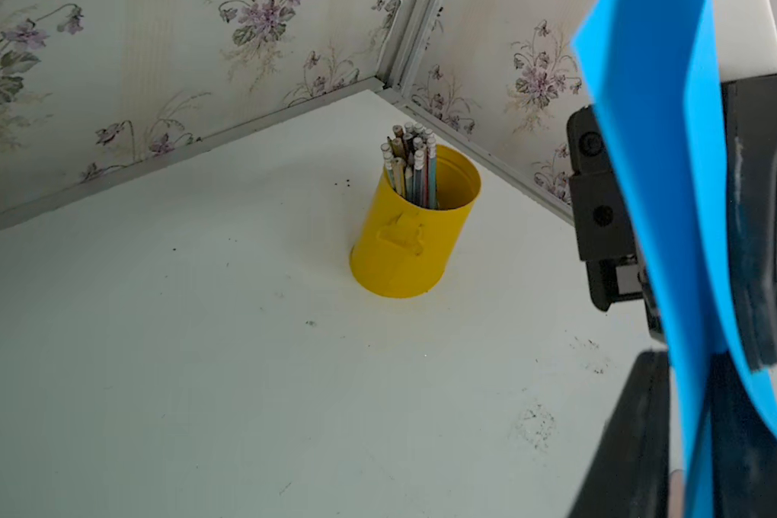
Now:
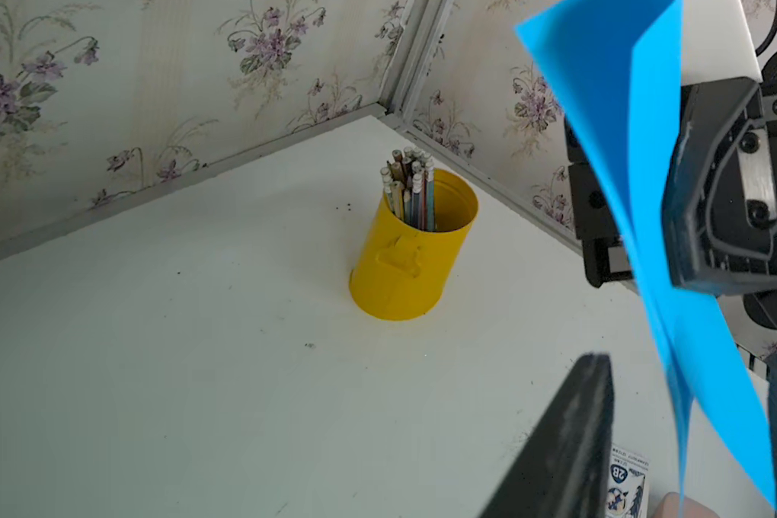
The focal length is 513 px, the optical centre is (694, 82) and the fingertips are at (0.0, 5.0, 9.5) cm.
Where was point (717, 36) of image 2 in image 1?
[749, 26]
